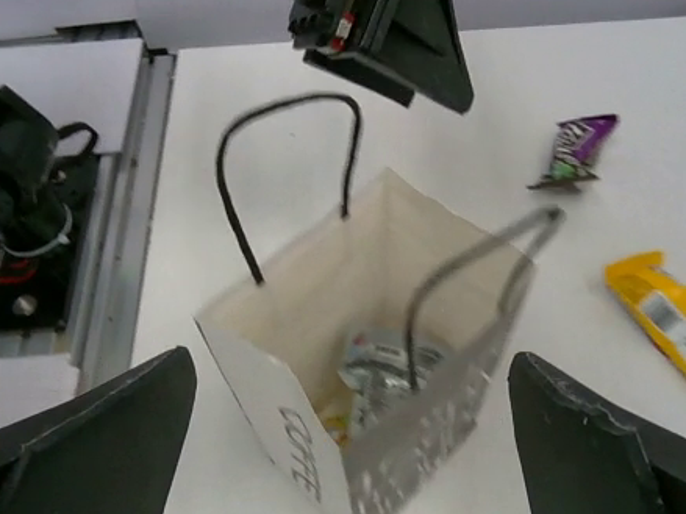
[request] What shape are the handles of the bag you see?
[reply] Curved arches
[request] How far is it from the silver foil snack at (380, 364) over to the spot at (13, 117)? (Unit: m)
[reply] 0.342 metres
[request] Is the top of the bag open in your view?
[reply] Yes, it's open.
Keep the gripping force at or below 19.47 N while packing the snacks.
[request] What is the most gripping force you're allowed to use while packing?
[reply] I may use at most 19.47 N of gripping force.
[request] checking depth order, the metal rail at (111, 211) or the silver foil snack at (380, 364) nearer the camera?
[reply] the silver foil snack
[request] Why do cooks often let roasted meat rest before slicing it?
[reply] Resting helps the meat hold on to its juices when it's cut.
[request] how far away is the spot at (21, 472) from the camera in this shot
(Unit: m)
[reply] 0.079 metres
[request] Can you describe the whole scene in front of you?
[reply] I'm looking down at a white table with an open paper bag on it, and there are some packages inside the bag. A purple packet and a yellow packet lie on the table to the right. Parts of robot equipment show at the top and left, and two dark gripper fingers reach in from the bottom corners.
